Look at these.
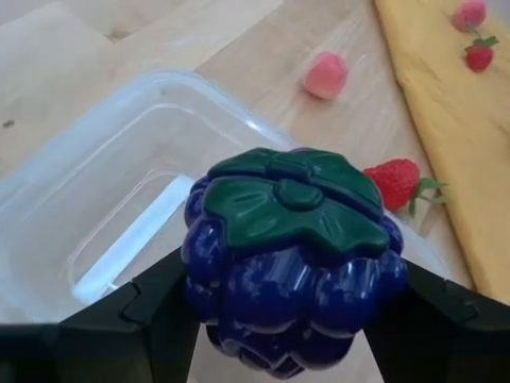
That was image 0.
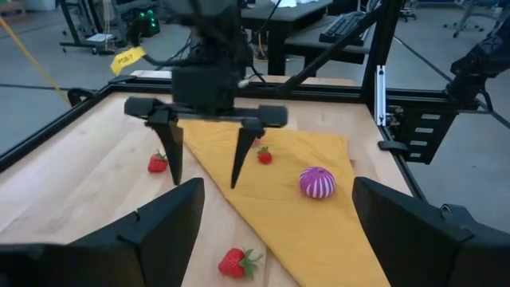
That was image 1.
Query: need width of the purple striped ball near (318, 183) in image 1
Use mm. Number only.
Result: 54
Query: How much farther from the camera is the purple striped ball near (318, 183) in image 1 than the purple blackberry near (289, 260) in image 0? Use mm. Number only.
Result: 325
